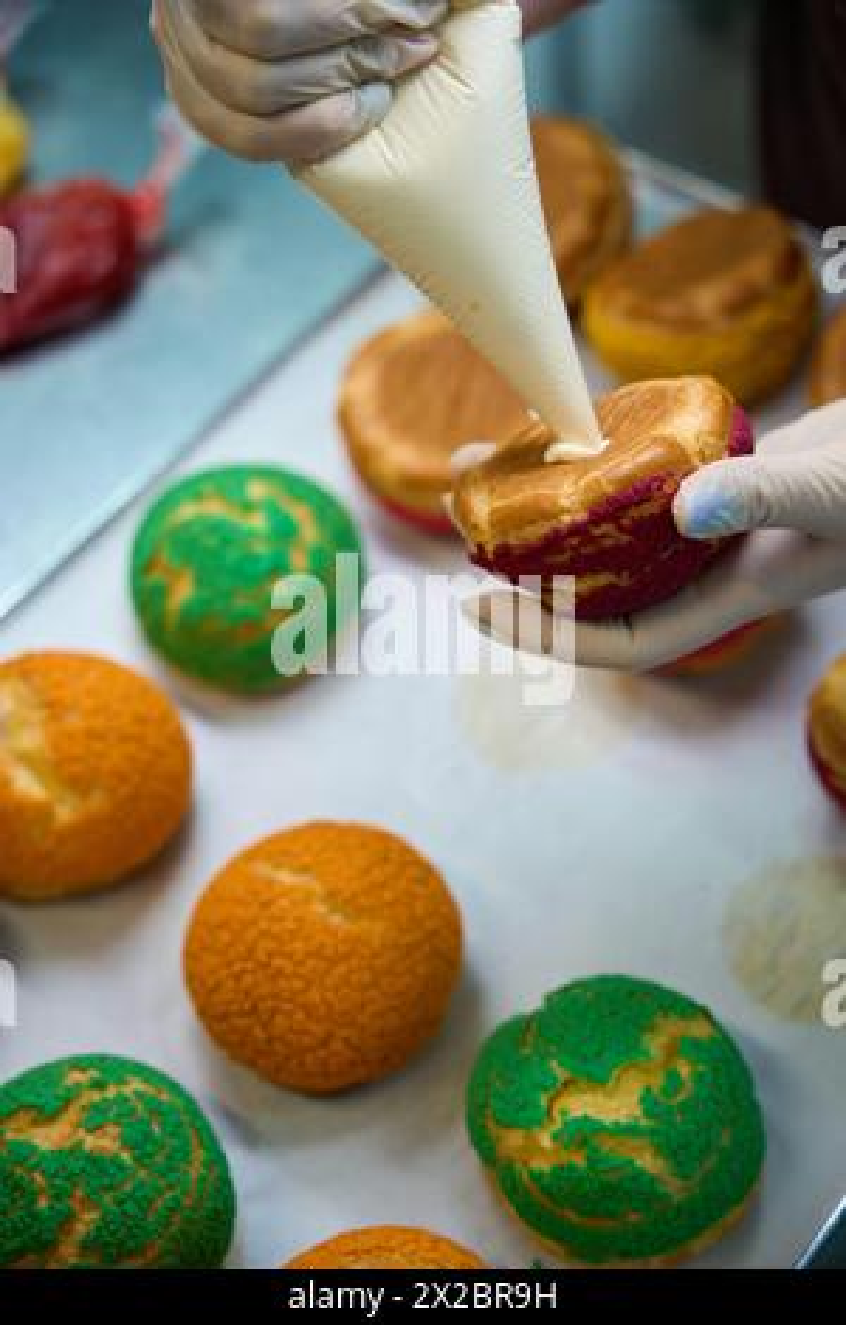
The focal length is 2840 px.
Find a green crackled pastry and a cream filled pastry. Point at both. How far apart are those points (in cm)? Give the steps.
Green crackled pastry: pixel (618, 1123), depth ≈ 68.6 cm
Cream filled pastry: pixel (604, 497), depth ≈ 65.9 cm
Offset across the image ≈ 15.0 cm
Depth offset = 68.6 − 65.9 = 2.7 cm
Distance = √(offset across the image² + depth offset²) = √(15.0² + 2.7²) = 15.2 cm
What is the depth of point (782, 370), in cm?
87.3
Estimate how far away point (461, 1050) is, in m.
0.744
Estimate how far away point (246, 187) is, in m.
0.949
